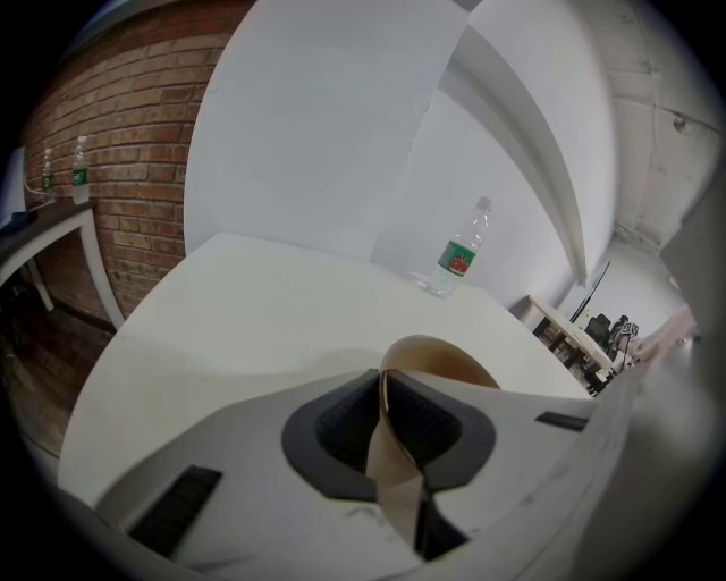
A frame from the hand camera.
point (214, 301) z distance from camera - 0.154 meters.
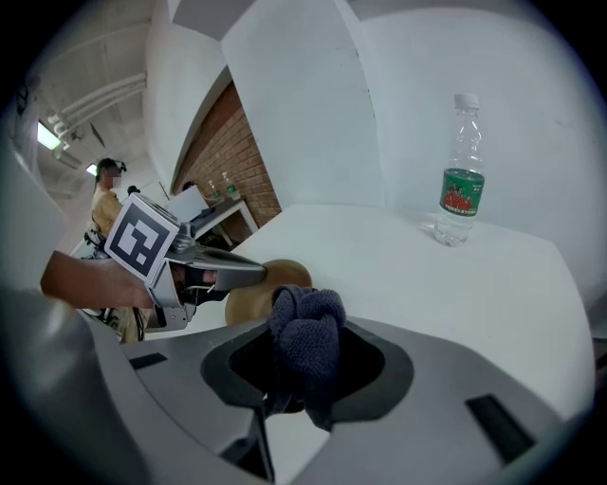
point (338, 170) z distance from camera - 0.377 meters.
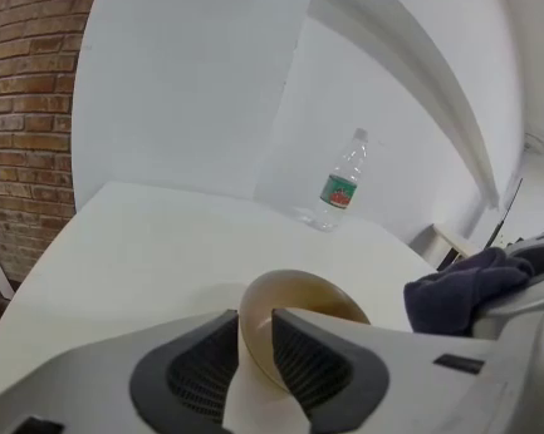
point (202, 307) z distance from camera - 0.179 meters.
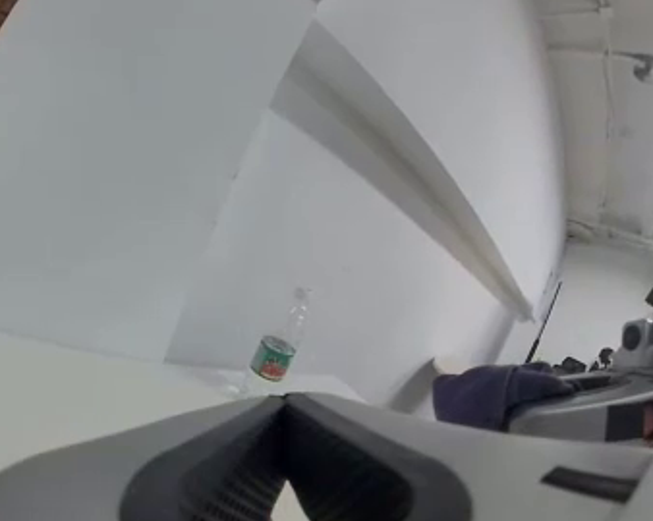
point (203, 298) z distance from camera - 0.531 meters.
